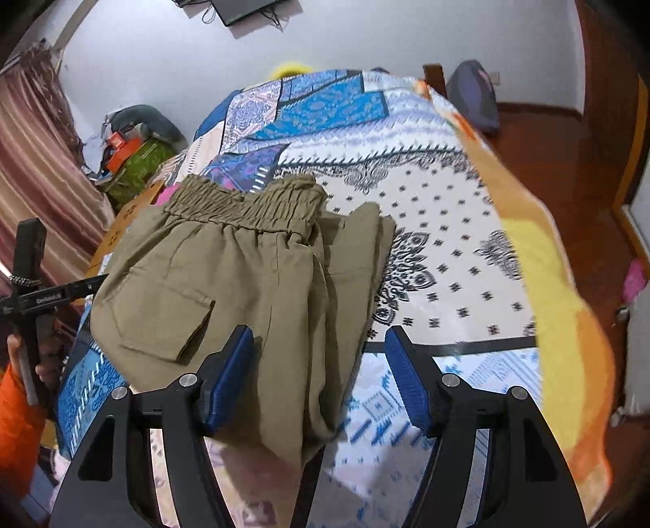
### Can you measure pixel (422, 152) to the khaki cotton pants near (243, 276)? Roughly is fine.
roughly 22 cm

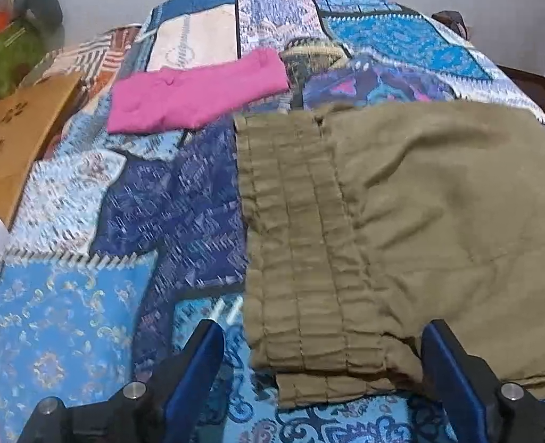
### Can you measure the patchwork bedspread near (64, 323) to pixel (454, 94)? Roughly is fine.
roughly 47 cm

